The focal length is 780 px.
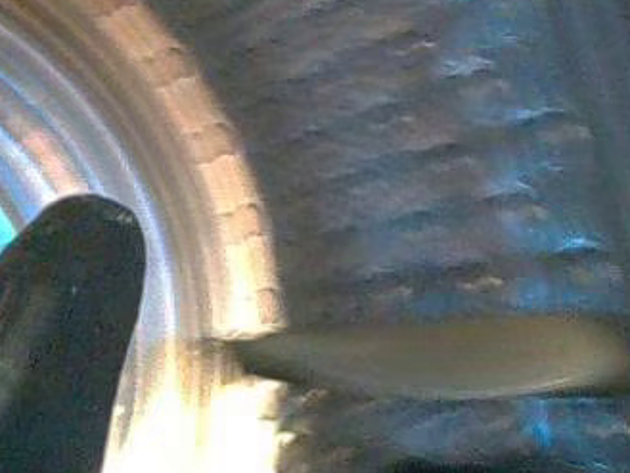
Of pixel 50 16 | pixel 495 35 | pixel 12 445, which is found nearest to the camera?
pixel 12 445

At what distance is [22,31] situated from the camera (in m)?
0.486

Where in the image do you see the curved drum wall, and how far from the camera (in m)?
(357, 37), 0.421 m

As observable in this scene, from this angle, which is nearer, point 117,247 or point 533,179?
point 117,247

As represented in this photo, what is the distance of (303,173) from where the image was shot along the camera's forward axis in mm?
497

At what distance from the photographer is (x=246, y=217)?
523 millimetres

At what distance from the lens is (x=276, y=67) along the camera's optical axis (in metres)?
0.474

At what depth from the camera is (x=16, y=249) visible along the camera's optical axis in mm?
77

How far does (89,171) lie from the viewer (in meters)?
0.508

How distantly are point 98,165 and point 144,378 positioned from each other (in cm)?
14.0

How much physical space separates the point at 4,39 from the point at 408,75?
26.1 centimetres

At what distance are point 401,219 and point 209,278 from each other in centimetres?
14.2

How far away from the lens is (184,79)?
1.670 ft

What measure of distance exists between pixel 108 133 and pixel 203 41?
89mm

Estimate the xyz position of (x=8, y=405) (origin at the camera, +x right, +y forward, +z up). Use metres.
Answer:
(-0.024, 0.064, -0.013)

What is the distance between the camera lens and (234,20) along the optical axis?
46.8 cm

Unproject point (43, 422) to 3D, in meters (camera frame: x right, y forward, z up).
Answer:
(-0.024, 0.070, -0.016)

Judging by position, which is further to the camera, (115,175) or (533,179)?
(115,175)
